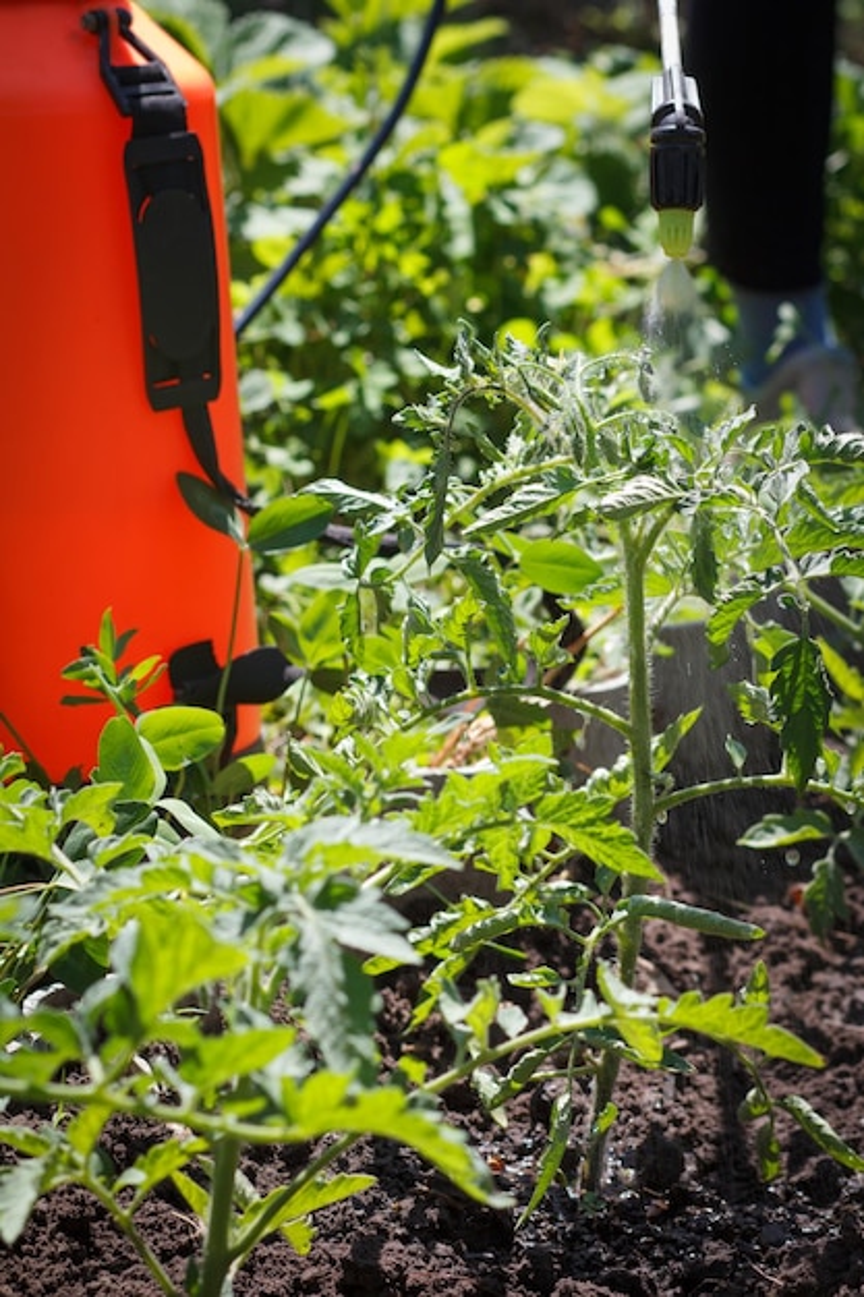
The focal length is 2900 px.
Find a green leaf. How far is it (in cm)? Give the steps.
Location: (386, 1123)
Edge pixels: (282, 1082), (508, 1200)
Apparent size = sqrt((508 - 282)^2 + (1200 - 1082)^2) = 255 px
Physical size ≈ 8.0 cm
Depth = focal length * physical size / apparent size = 2900 * 8.0 / 255 = 91.0 cm
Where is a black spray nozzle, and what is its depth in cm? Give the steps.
Location: (676, 158)
Edge pixels: (676, 67), (678, 255)
Apparent size = sqrt((678 - 676)^2 + (255 - 67)^2) = 188 px
Physical size ≈ 7.3 cm
Depth = focal length * physical size / apparent size = 2900 * 7.3 / 188 = 112.6 cm
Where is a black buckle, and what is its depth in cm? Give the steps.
Location: (135, 77)
Edge pixels: (92, 9), (177, 129)
Apparent size = sqrt((177 - 92)^2 + (129 - 9)^2) = 147 px
Physical size ≈ 6.5 cm
Depth = focal length * physical size / apparent size = 2900 * 6.5 / 147 = 128.2 cm
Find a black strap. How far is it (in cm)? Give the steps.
Location: (170, 241)
Edge pixels: (129, 13), (237, 506)
Apparent size = sqrt((237 - 129)^2 + (506 - 13)^2) = 505 px
Physical size ≈ 22.7 cm
Depth = focal length * physical size / apparent size = 2900 * 22.7 / 505 = 130.4 cm
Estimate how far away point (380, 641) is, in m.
1.159
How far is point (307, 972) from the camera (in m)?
0.930
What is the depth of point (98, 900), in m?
0.970
